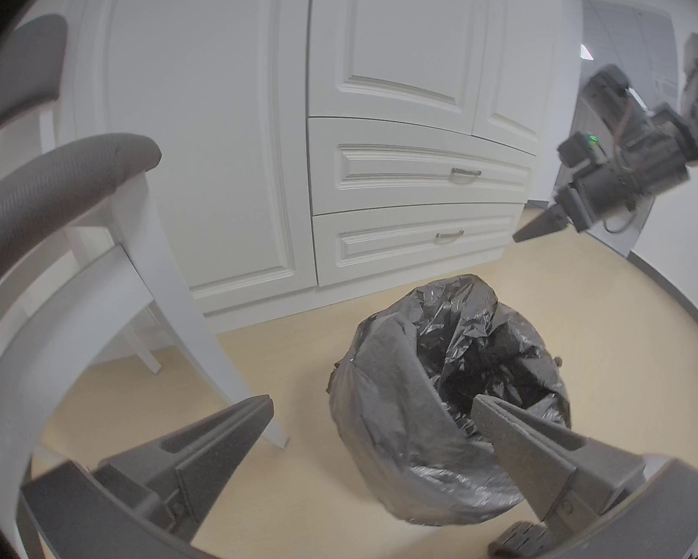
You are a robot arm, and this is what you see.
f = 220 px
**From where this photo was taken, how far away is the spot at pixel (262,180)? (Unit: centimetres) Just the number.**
36.1

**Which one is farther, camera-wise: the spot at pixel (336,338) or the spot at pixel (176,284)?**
spot at pixel (336,338)

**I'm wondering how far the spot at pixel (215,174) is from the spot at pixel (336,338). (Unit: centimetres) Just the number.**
42.1

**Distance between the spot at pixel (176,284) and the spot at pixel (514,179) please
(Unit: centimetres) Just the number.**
85.6

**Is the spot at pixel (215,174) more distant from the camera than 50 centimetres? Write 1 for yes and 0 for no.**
0

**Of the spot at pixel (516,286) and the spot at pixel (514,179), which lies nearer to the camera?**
spot at pixel (514,179)

